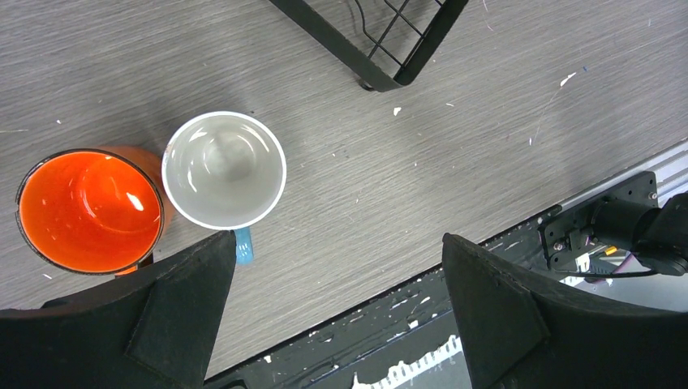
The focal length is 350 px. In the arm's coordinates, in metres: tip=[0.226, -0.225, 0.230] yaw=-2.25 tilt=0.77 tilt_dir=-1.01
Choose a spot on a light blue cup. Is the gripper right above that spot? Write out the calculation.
Light blue cup: at (223, 157)
Where the gripper would land: (276, 182)
Gap right in the picture ≈ -0.049 m
Gap up in the picture ≈ 0.026 m
Picture right, in the arm's axes = (cos(yaw), sin(yaw)) = (cos(-2.25), sin(-2.25)) = (-0.628, -0.778)
Picture up, in the arm's axes = (-sin(yaw), cos(yaw)) = (0.778, -0.628)
Move = gap right × picture right + gap up × picture up = -0.049 × (-0.628, -0.778) + 0.026 × (0.778, -0.628) = (0.051, 0.022) m
Goal = tip + move = (0.226, -0.225) + (0.051, 0.022) = (0.277, -0.203) m
Distance to move = √(0.051² + 0.022²) = 0.056 m
Lined up (within 0.02 m)? 0.056 ≥ 0.02, so no
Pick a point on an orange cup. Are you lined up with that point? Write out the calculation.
Orange cup: at (94, 214)
Where the gripper would land: (276, 182)
Gap right in the picture ≈ -0.161 m
Gap up in the picture ≈ -0.022 m
Picture right, in the arm's axes = (cos(yaw), sin(yaw)) = (cos(-2.25), sin(-2.25)) = (-0.628, -0.778)
Picture up, in the arm's axes = (-sin(yaw), cos(yaw)) = (0.778, -0.628)
Move = gap right × picture right + gap up × picture up = -0.161 × (-0.628, -0.778) + (-0.022) × (0.778, -0.628) = (0.084, 0.139) m
Goal = tip + move = (0.226, -0.225) + (0.084, 0.139) = (0.310, -0.086) m
Distance to move = √(0.084² + 0.139²) = 0.162 m
Lined up (within 0.02 m)? 0.162 ≥ 0.02, so no
